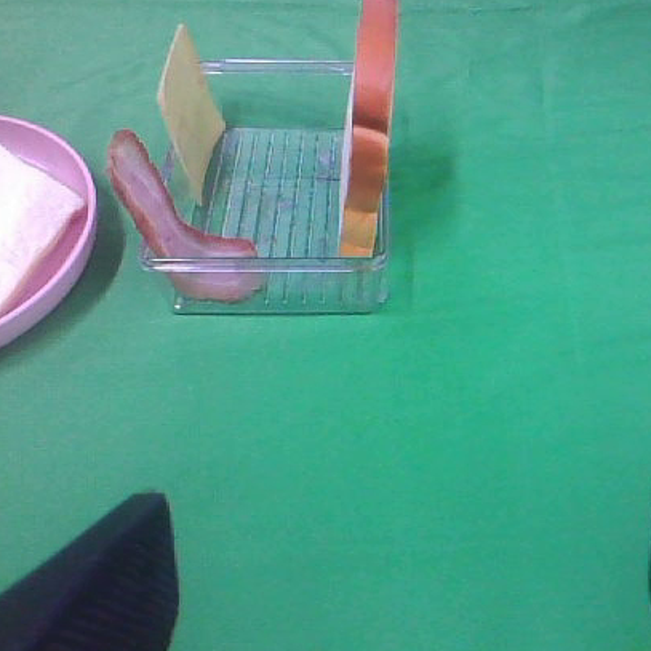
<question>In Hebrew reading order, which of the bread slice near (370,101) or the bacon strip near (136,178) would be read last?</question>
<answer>The bacon strip</answer>
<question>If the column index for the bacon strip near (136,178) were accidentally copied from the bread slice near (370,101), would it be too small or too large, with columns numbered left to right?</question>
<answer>Too large</answer>
